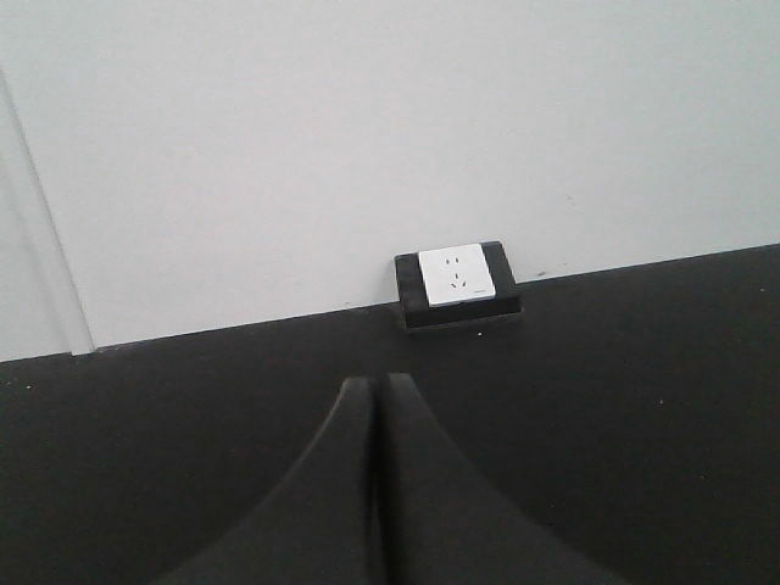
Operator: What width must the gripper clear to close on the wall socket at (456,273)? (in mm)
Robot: 87
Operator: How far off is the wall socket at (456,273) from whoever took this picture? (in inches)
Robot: 30.3
